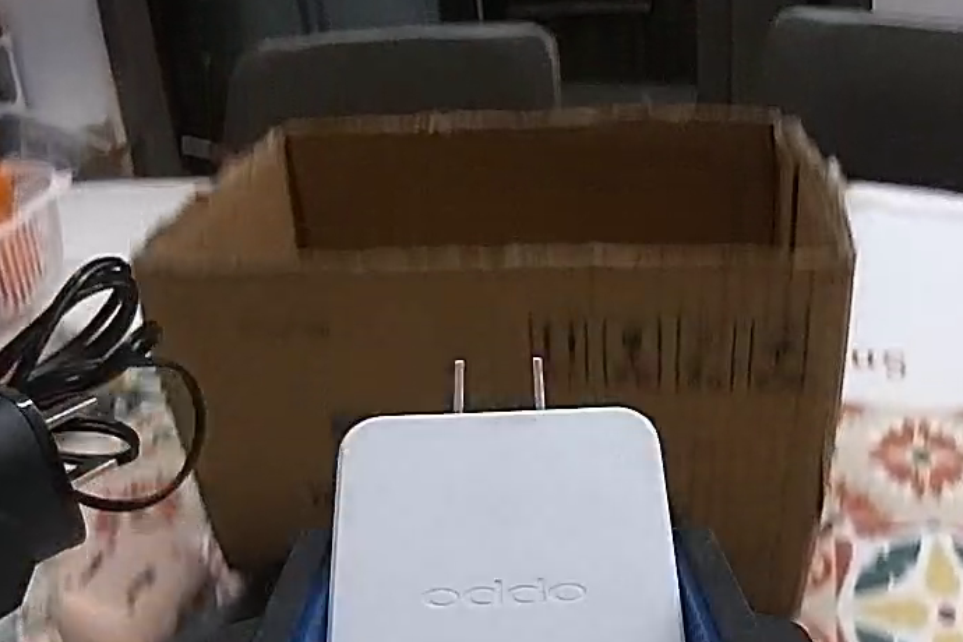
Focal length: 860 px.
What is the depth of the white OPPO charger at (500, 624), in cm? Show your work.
Real size ~ 4.2 cm
Endpoints: (329, 630), (682, 618)
Size in the image = sqrt((682 - 329)**2 + (630 - 618)**2) = 353 px
Distance = focal length * real size / size in the image = 860 * 4.2 / 353 = 10.2 cm
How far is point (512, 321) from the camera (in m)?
0.239
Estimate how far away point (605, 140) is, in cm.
35.6
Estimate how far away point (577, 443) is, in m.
0.112
